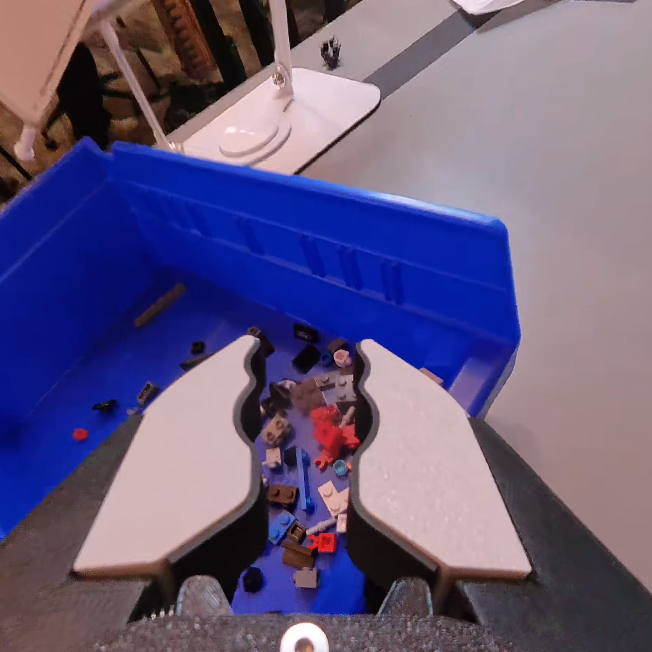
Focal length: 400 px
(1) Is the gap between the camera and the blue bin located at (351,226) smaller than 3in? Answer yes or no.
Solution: No
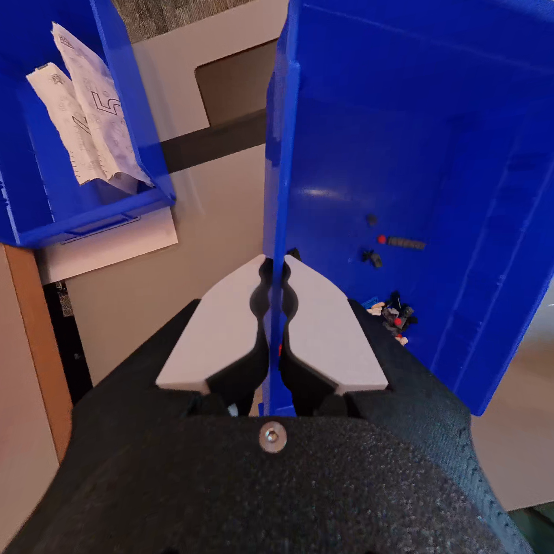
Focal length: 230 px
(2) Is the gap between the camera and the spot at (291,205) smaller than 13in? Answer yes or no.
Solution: Yes
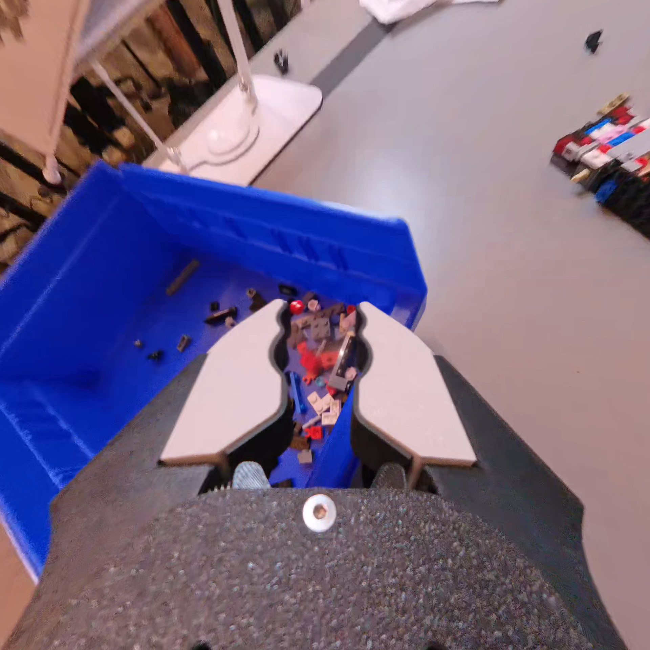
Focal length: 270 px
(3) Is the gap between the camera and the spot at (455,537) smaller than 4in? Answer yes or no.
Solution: Yes
